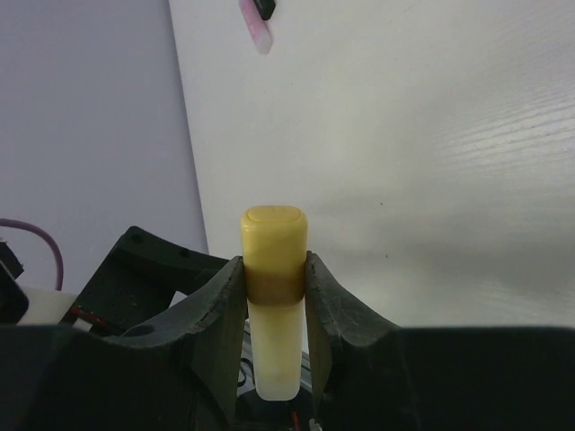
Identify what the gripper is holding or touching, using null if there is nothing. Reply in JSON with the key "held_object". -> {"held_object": "yellow highlighter or marker"}
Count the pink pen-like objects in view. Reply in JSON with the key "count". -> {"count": 1}
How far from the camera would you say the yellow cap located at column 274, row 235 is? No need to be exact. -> 0.13 metres
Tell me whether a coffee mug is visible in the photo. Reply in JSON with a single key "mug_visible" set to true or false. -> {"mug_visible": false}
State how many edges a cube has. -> 12 edges
